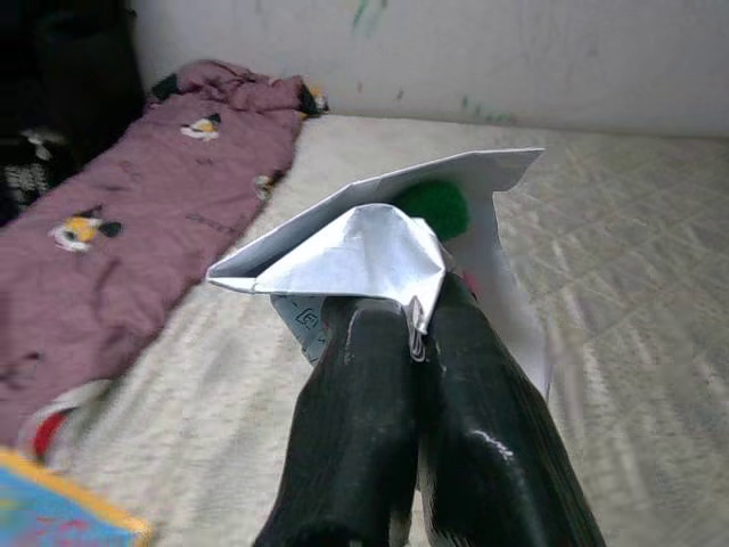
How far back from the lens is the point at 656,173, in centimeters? Close to 106.3 centimeters.
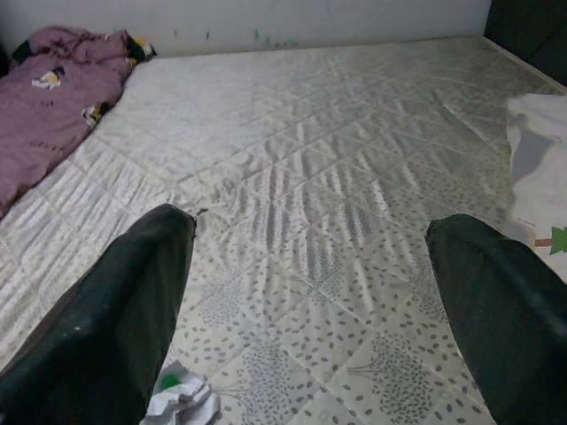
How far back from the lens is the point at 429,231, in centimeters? Close to 10.5 centimeters.
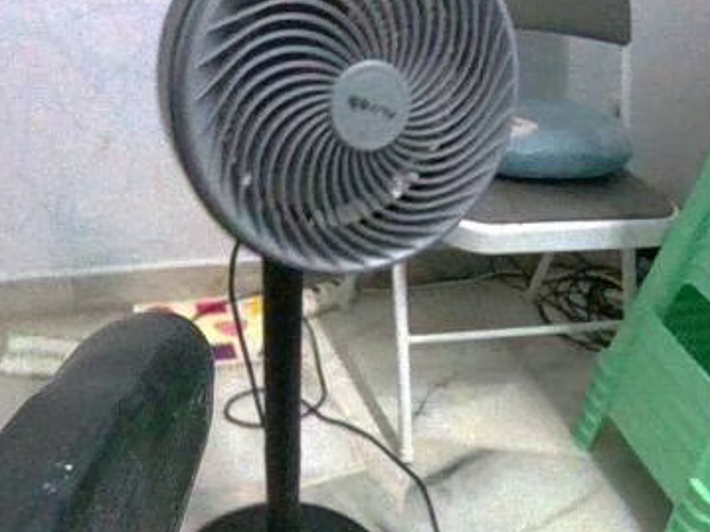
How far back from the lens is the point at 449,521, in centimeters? Close to 107.9 centimeters.
